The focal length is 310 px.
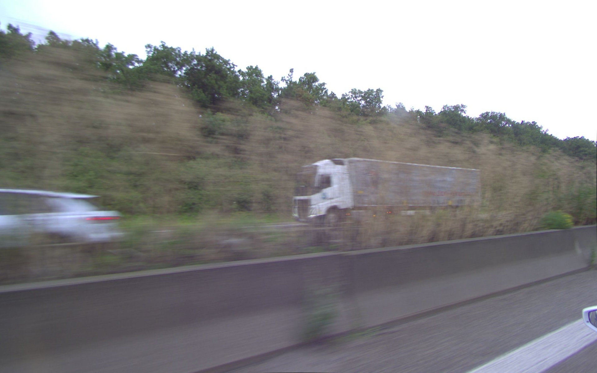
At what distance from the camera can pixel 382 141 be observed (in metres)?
4.79

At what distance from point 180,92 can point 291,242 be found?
210cm

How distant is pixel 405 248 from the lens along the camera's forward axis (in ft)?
13.1

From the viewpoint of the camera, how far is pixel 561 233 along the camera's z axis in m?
6.15

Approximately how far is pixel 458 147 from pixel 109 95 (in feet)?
17.8

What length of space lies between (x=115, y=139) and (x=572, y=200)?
8223 mm

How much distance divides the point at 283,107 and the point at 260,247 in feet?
5.93

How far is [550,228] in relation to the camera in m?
6.16

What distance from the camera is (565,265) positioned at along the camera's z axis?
594 cm

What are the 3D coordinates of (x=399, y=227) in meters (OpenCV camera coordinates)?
(1.41, 0.54, 4.39)

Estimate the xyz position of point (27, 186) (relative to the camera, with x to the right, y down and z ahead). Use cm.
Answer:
(-246, -2, 276)

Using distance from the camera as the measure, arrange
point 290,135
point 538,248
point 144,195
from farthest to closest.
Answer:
point 538,248
point 290,135
point 144,195

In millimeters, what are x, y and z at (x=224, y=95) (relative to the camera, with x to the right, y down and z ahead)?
(-779, -916, 3125)

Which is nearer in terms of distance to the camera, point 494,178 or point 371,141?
point 371,141

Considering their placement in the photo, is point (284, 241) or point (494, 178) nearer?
point (284, 241)

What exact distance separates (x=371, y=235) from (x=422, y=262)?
73 cm

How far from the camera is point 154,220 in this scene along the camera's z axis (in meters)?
3.47

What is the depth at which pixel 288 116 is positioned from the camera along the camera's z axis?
13.7ft

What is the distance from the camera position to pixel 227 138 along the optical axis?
10.9 ft

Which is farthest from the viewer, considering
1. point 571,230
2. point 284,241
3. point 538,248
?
point 571,230

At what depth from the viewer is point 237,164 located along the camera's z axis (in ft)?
10.2

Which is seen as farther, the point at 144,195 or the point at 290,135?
the point at 290,135

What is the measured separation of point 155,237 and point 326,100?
2.92 m
